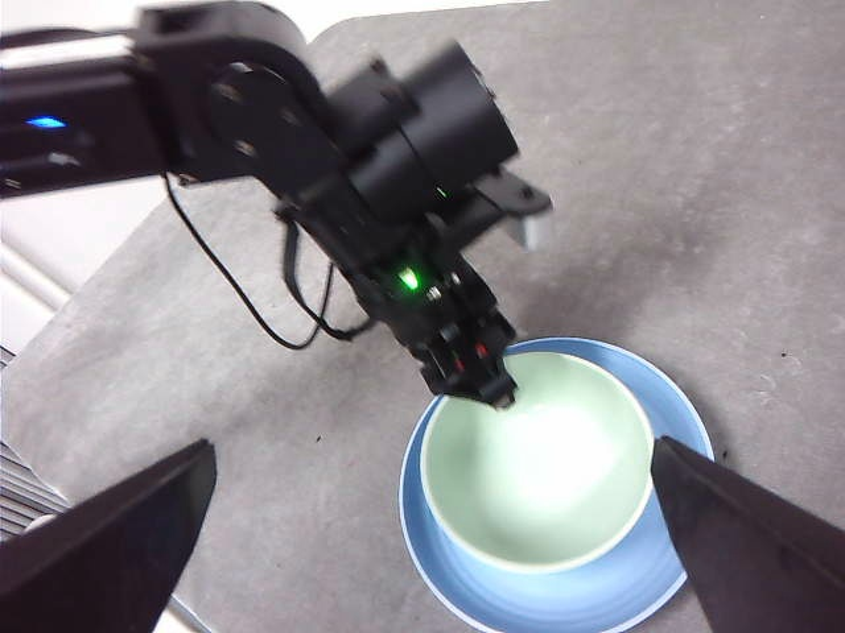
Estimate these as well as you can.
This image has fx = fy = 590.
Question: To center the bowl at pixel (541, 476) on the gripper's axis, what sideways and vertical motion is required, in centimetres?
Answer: 7.3 centimetres right; 17.4 centimetres down

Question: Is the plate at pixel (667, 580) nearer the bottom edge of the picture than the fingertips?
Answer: yes

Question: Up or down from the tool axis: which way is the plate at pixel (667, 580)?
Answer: down

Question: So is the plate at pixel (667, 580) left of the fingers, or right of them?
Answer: right

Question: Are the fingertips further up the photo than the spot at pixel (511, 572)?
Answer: yes

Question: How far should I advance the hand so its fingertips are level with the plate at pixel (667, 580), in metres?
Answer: around 0.148 metres

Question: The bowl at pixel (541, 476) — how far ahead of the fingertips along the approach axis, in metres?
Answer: around 0.229 metres

